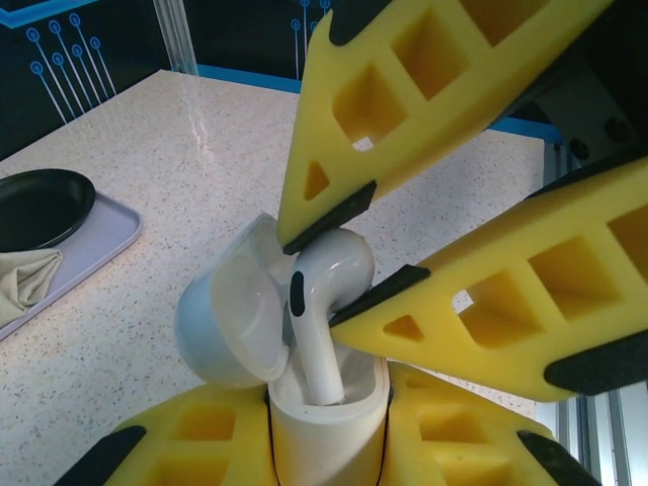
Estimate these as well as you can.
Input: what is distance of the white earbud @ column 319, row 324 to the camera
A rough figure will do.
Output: I'd estimate 7 cm.
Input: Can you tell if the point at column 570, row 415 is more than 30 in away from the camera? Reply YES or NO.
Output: NO
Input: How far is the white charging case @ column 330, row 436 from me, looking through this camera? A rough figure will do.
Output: Roughly 6 cm from the viewpoint.
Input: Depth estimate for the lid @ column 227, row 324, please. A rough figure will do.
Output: Estimated at 6 cm.
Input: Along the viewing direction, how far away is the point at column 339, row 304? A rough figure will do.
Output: The camera is 7 cm from the point at column 339, row 304.
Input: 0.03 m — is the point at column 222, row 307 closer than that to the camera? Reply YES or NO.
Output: NO
